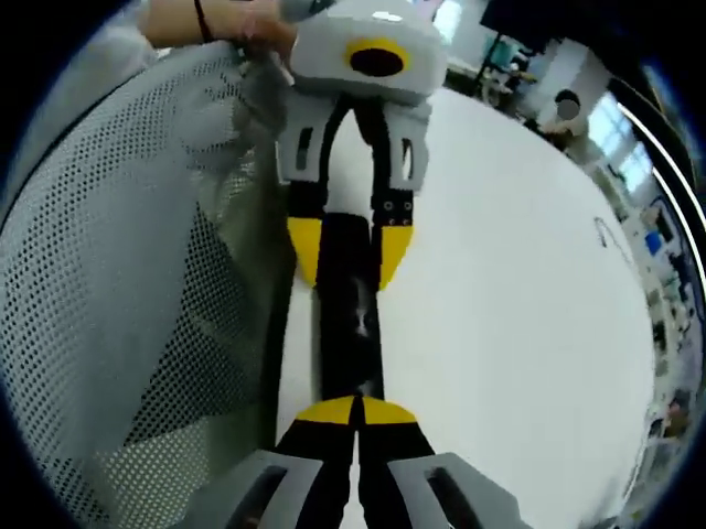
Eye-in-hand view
pixel (x=551, y=298) z-depth (millimeters)	192
depth to pixel (x=421, y=163) (millimeters)	121
distance camera to pixel (x=378, y=396) (millimeters)	125
camera depth of pixel (x=456, y=446) (millimeters)	126
direct distance pixel (x=551, y=298)–pixel (x=448, y=301) (millimeters)	149
